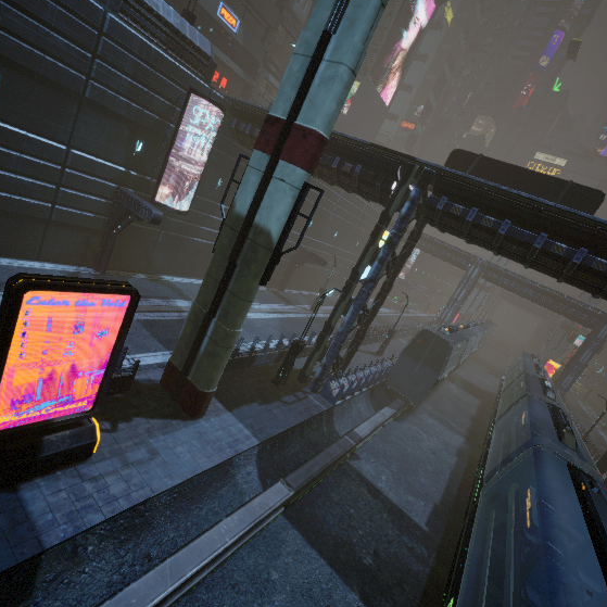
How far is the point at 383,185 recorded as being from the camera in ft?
53.7

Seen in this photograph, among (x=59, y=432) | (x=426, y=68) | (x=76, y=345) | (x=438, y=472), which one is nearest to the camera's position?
(x=59, y=432)

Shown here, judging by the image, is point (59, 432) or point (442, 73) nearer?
point (59, 432)

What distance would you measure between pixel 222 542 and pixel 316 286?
111 feet

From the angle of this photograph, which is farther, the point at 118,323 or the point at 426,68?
the point at 426,68

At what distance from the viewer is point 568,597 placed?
771cm

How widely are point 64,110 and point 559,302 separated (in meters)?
44.8

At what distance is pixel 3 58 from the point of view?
13381 millimetres

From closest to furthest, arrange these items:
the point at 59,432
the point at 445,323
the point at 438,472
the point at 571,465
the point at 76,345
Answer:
the point at 59,432
the point at 571,465
the point at 76,345
the point at 438,472
the point at 445,323

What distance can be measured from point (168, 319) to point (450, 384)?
29.0 metres

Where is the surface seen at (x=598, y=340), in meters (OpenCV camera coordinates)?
(29.88, 3.73, 35.10)

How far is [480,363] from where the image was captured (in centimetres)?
5498

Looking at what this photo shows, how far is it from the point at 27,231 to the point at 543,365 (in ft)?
220

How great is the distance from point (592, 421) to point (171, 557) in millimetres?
56792

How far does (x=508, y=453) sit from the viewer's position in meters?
16.1

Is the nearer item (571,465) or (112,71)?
(571,465)

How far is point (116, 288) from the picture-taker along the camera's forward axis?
7578mm

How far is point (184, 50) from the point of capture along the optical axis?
18.5 metres

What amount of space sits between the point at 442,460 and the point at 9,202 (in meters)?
25.6

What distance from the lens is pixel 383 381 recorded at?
24.6 meters

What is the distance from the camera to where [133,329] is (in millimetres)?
15920

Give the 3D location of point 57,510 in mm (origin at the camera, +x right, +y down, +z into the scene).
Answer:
(-5449, 4583, 7667)

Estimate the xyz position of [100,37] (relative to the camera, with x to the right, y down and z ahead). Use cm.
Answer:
(-888, -1163, 1525)
